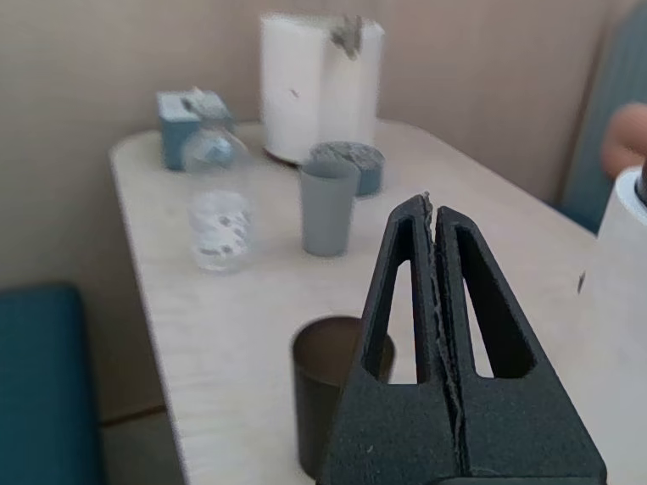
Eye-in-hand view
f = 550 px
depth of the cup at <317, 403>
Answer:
0.38 m
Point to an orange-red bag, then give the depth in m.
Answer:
can't see any orange-red bag
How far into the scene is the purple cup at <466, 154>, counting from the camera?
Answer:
purple cup not found
